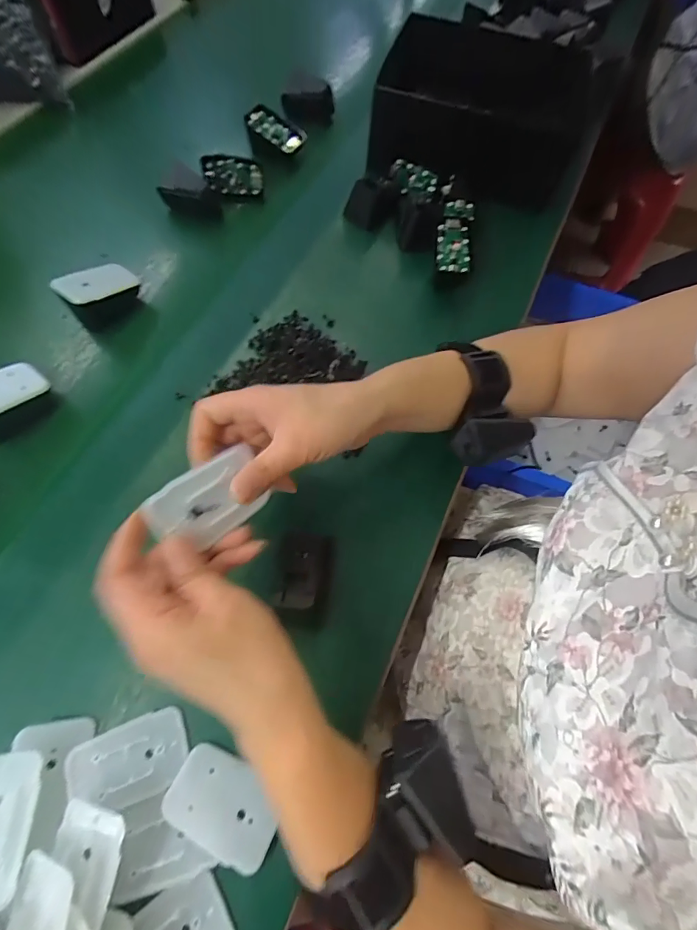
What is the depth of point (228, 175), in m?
0.476
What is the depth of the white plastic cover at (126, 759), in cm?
26.0
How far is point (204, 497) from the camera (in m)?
0.245
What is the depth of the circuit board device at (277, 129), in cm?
51.4
